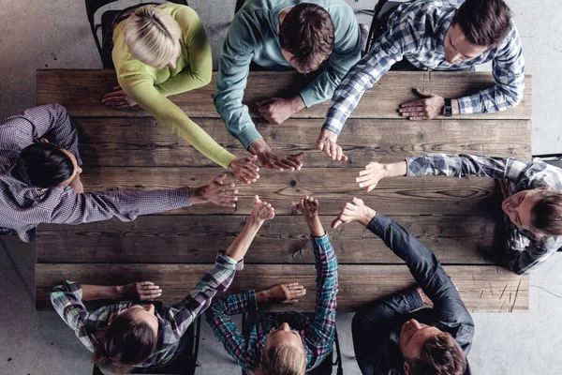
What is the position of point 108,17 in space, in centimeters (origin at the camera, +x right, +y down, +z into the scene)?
(-100, -98, 262)

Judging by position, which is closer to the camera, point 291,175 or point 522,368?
point 291,175

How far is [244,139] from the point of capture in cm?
223

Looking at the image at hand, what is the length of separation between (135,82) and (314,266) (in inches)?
50.2

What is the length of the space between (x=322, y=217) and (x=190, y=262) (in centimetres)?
74

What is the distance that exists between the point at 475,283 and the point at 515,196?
528mm

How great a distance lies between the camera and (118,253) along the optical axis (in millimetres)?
2402

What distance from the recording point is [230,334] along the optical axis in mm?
2324

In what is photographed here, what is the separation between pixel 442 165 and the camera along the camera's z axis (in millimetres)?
2240

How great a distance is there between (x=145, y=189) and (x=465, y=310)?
173 cm

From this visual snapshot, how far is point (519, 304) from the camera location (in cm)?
239

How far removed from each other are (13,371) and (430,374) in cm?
271

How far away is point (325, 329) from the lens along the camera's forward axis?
2.28 metres

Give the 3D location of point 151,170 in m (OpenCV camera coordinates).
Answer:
(-0.69, -0.09, 2.40)

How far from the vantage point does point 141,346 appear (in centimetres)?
199

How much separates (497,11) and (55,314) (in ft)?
10.2

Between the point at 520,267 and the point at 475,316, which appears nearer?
the point at 520,267

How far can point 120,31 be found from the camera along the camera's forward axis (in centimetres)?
208

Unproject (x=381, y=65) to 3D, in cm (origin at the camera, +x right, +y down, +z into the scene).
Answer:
(48, -59, 218)

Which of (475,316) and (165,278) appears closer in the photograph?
(165,278)

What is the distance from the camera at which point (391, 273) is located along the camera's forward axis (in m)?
2.40
